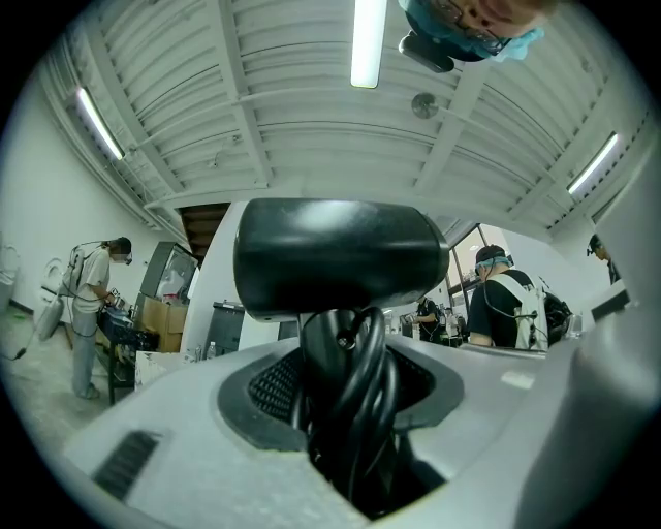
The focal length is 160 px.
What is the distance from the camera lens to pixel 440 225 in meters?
5.216

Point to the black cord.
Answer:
(363, 382)

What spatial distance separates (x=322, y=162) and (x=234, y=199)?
1.275 metres

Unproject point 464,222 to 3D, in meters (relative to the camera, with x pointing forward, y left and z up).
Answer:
(4.447, -4.583, 1.385)

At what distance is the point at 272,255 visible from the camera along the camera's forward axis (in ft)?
0.236

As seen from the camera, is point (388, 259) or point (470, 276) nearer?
point (388, 259)

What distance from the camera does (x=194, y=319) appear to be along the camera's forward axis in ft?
4.110

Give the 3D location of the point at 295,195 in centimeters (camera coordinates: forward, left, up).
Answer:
(158.1, 40.1, 71.4)

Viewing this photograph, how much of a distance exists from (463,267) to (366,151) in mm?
5975

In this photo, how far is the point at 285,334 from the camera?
140.0cm

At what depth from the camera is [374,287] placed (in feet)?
0.292

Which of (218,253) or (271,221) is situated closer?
(271,221)

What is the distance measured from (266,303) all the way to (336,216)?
0.204 feet

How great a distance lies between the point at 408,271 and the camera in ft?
0.295

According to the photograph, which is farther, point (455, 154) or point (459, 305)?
point (459, 305)

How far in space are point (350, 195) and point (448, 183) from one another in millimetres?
1243

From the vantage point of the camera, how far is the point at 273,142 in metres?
1.371

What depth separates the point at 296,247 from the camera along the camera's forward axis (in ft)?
0.245
